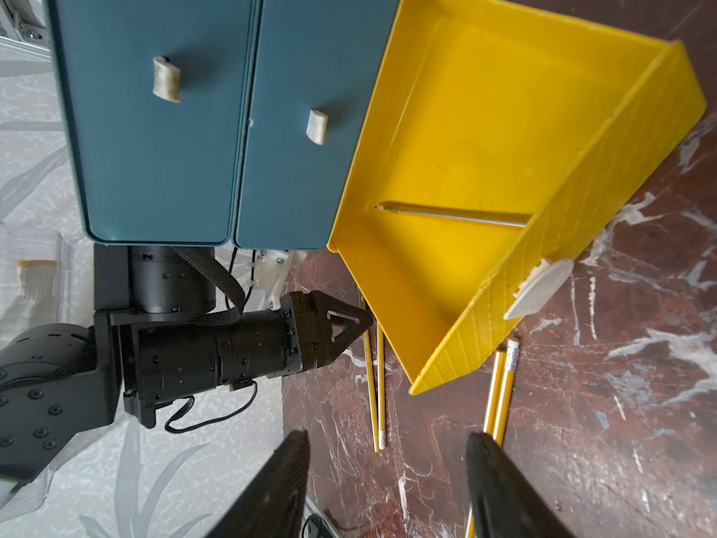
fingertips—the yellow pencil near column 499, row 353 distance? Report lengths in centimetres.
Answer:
about 13.7 centimetres
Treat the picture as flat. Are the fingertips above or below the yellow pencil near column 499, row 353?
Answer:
below
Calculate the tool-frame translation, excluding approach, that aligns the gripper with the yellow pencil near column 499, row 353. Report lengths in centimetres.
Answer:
7.7 centimetres right / 5.3 centimetres down
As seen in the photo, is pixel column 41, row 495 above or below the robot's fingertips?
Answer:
below
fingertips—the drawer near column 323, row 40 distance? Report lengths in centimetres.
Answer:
about 18.9 centimetres
